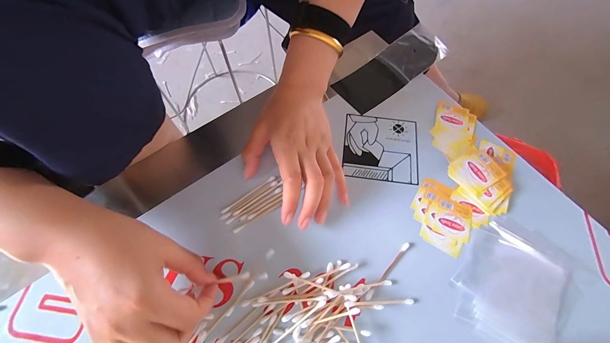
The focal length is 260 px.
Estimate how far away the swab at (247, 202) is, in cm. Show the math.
Opposite edges: (221, 219), (281, 179)
Physical span ≈ 8.1 cm
Span in the image = √((281 − 221)² + (219 − 179)²) = 72 px
Distance from the camera = focal length × physical span ÷ span in the image = 260 × 8.1 ÷ 72 = 29.2 cm
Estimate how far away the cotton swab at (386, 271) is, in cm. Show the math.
Opposite edges: (409, 242), (365, 299)
Physical span ≈ 7.4 cm
Span in the image = √((409 − 365)² + (299 − 242)²) = 72 px
Distance from the camera = focal length × physical span ÷ span in the image = 260 × 7.4 ÷ 72 = 26.7 cm
